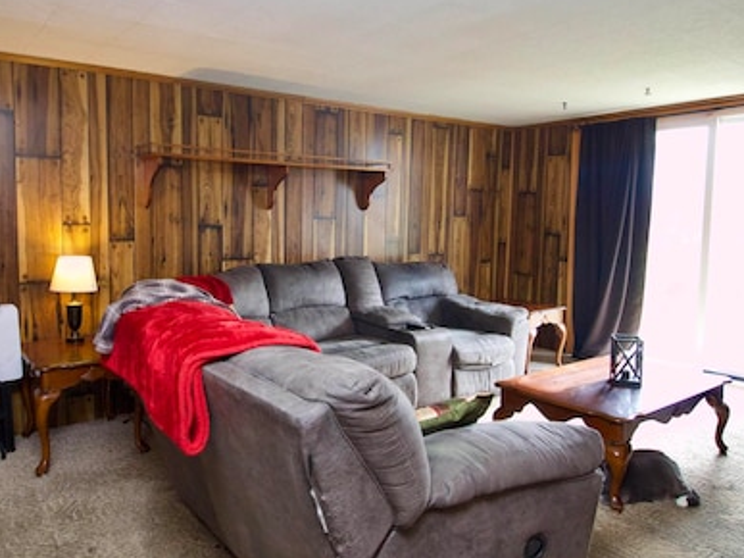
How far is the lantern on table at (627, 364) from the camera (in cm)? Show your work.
Endpoints: (627, 334), (625, 386)
Real size ≈ 26.7 cm
Size in the image = √((627 - 625)² + (386 - 334)²) = 52 px
Focal length ≈ 600 px
Distance = focal length × real size / size in the image = 600 × 26.7 / 52 = 308.1 cm
